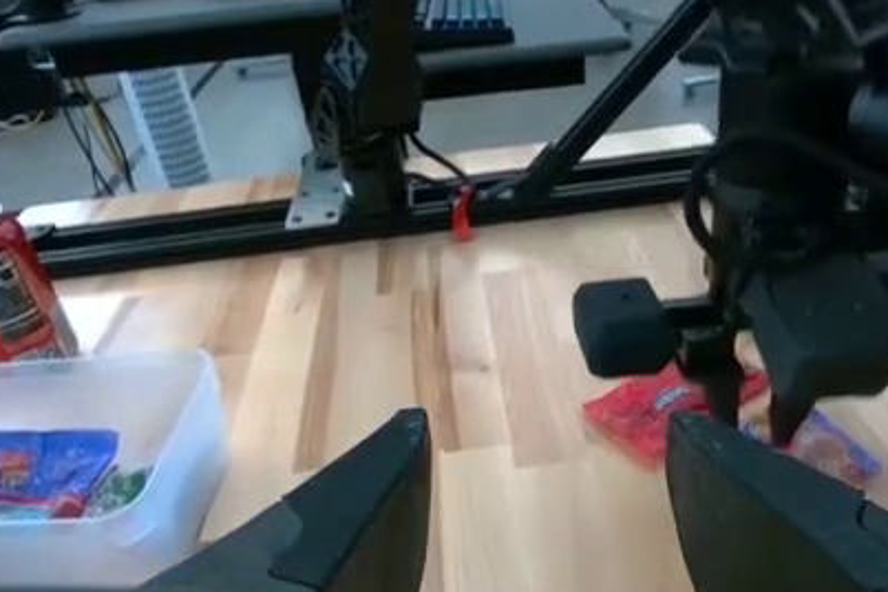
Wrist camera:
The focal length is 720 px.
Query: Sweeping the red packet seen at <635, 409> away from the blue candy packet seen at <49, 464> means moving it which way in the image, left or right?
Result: right
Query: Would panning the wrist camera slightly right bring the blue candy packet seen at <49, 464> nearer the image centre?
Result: no
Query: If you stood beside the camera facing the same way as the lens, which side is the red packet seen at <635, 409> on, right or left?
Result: right
